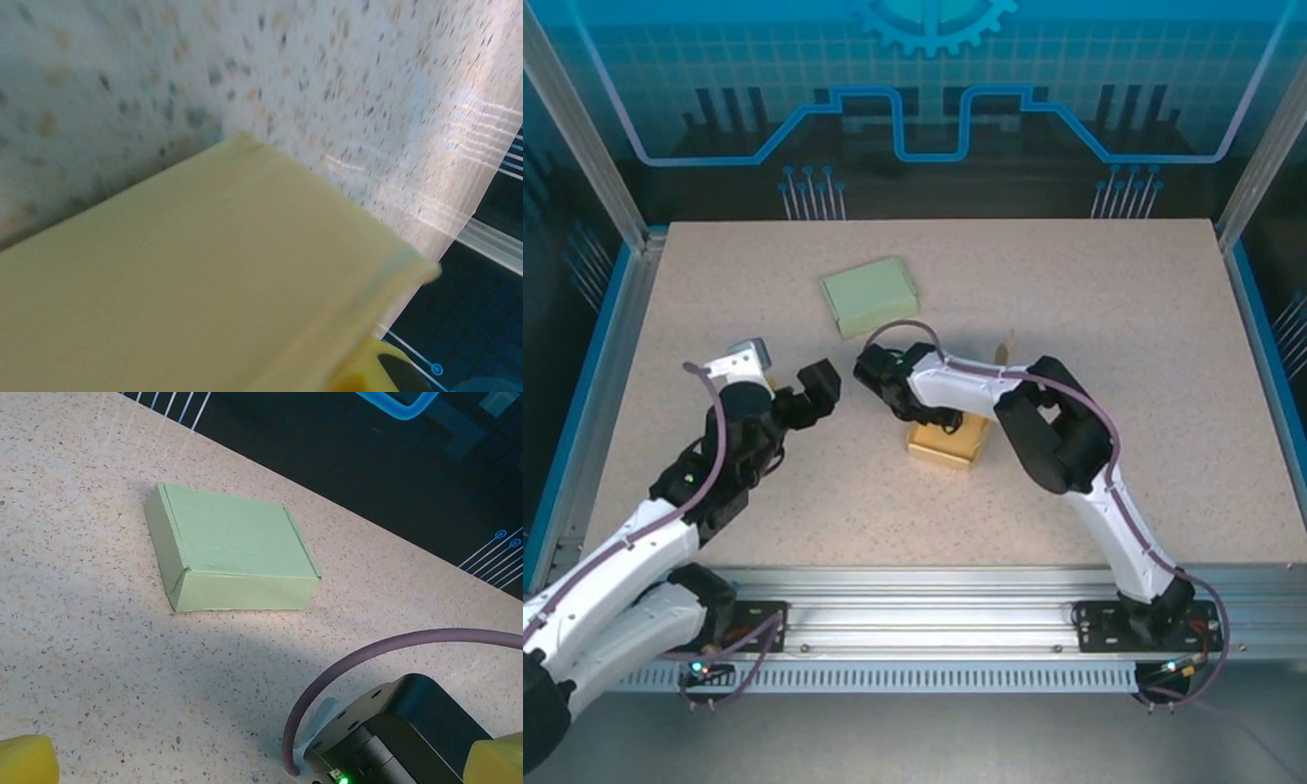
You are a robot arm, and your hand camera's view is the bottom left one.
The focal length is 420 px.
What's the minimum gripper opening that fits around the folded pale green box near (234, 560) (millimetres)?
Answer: 153
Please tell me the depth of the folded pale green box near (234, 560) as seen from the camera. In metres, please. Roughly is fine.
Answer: 0.37
